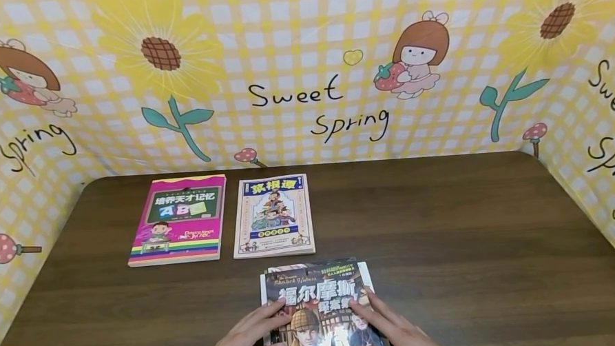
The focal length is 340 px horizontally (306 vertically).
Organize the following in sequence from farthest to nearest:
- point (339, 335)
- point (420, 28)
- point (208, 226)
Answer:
point (208, 226) → point (420, 28) → point (339, 335)

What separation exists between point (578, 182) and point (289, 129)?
56.7 centimetres

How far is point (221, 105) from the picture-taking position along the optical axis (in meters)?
0.603

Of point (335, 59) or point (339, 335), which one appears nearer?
point (339, 335)

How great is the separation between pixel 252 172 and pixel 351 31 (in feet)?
1.254

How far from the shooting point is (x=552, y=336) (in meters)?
0.468

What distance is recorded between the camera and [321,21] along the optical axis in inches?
19.81

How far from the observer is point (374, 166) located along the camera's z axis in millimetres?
783

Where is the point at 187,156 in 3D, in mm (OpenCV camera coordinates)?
(-252, -37, 709)

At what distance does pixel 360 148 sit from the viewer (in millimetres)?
745

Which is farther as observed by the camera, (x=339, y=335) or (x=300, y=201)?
(x=300, y=201)

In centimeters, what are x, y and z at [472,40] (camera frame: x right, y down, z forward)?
(26.8, -23.6, 57.6)

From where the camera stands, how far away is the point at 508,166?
0.765 meters

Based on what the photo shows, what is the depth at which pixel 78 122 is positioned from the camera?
62.1 cm

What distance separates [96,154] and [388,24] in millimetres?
622

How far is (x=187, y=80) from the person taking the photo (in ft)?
1.848

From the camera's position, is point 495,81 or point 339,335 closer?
point 339,335

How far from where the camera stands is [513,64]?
618 mm

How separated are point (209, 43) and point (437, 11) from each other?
13.59 inches

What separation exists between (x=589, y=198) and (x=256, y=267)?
0.631 m

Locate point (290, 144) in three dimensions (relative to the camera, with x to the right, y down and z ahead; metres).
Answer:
(-0.035, -0.065, 0.701)

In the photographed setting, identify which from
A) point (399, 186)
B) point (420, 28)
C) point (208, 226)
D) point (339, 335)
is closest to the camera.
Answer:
point (339, 335)

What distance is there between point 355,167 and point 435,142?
182mm
